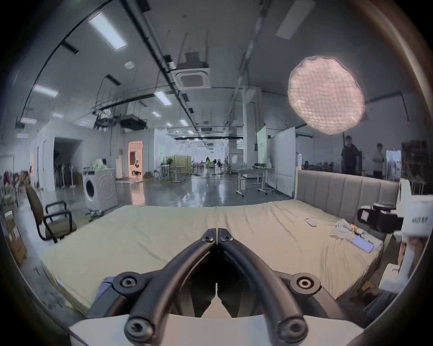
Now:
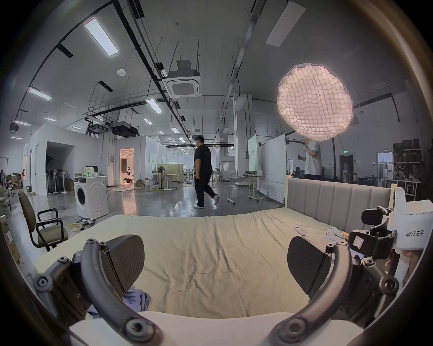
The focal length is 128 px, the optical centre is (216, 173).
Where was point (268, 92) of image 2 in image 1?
[278, 85]
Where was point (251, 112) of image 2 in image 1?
[260, 104]
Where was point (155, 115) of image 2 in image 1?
[163, 108]
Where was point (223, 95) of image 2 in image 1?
[232, 87]
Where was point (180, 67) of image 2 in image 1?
[189, 59]
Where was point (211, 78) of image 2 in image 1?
[219, 71]
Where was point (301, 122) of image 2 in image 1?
[313, 114]
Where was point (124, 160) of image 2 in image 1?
[132, 153]
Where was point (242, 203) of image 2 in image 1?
[251, 195]
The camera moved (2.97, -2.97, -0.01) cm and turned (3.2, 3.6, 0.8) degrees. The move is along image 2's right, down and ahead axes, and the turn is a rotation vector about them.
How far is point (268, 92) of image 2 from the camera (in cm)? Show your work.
Match in image 1: (278, 85)
Lens distortion: too large to triangulate
Depth ≈ 568.7 cm
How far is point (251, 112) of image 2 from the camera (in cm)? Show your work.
Match in image 1: (260, 104)
Lens distortion: too large to triangulate
Depth ≈ 639.5 cm
